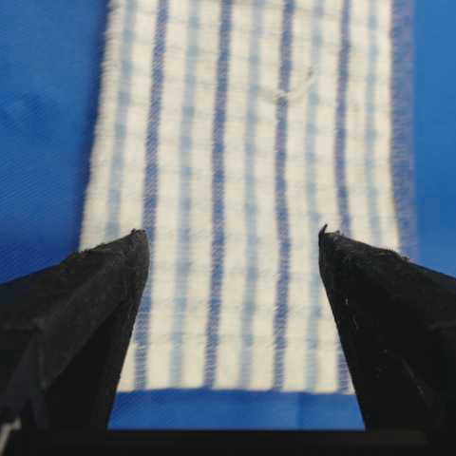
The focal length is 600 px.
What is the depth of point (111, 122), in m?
0.242
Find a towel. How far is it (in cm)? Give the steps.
Position in the image: (253, 123)
Edge pixels: (85, 196), (411, 196)
Span in pixels = 411 - 85 = 326 px
Actual span ≈ 14.4 cm
Distance = focal length · actual span / span in pixels = 600 · 14.4 / 326 = 26.5 cm
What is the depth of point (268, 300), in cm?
24.8
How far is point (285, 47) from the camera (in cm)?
26.9
